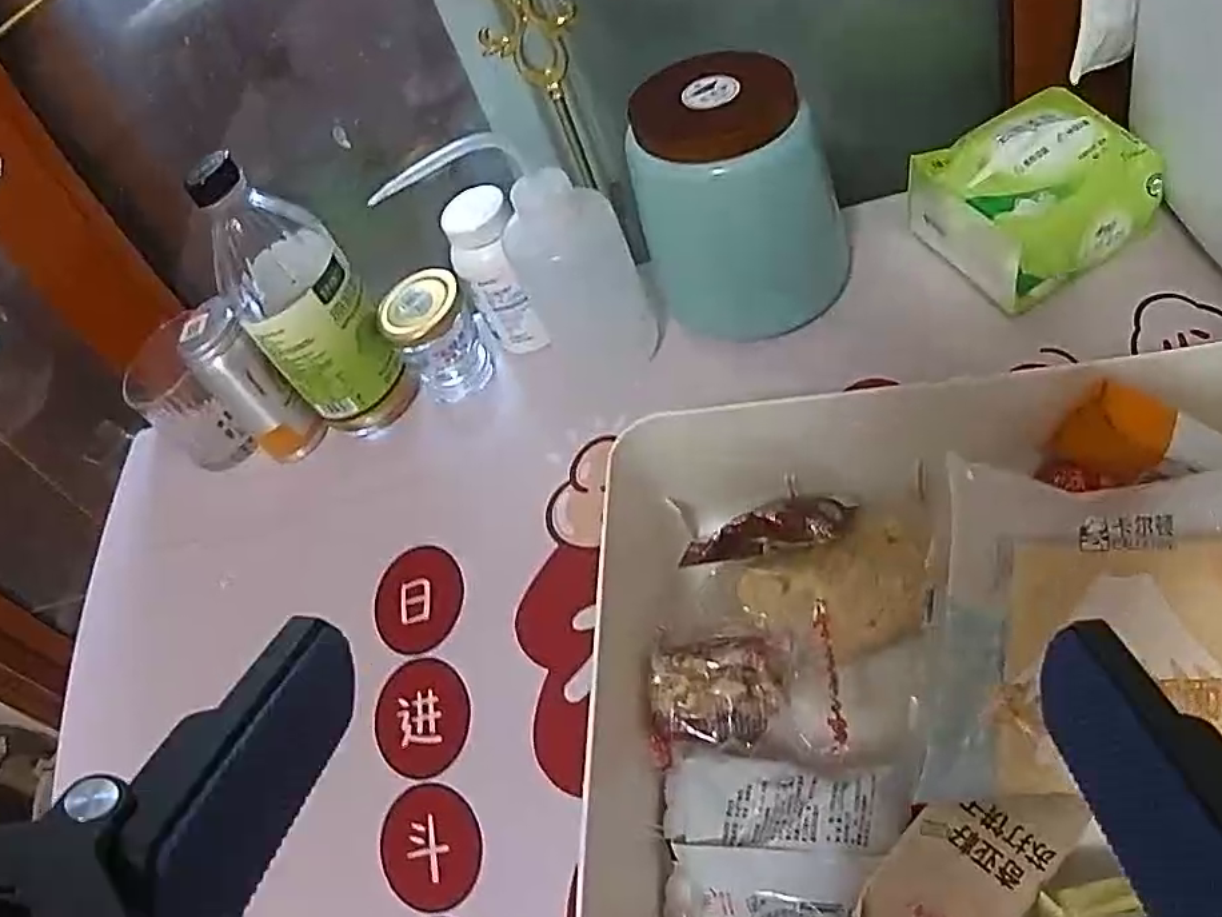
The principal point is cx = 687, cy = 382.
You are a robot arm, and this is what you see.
[request] Give three numbers, x, y, z, in inches: the position of the teal canister relative to the camera, with axes x right, y down, z forward.
[reply] (0.9, -3.8, 15.3)
[request] If the camera's axes are x right, y down, z forward, what are the coordinates of the green packet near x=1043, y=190 relative to the camera, in inches?
[reply] (7.5, -4.3, 15.8)
